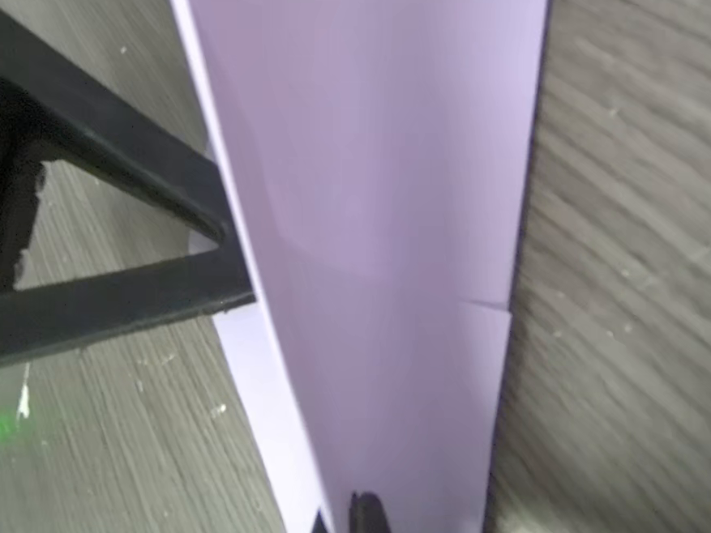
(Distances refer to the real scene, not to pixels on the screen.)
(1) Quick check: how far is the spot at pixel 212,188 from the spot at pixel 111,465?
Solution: 10.0 centimeters
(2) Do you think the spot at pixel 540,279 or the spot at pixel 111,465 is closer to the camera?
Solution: The spot at pixel 540,279
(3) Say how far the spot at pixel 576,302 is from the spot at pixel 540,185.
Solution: 2.0 centimeters
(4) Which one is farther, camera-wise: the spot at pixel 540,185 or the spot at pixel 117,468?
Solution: The spot at pixel 117,468
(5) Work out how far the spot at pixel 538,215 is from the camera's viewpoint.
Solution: 9.6 centimeters
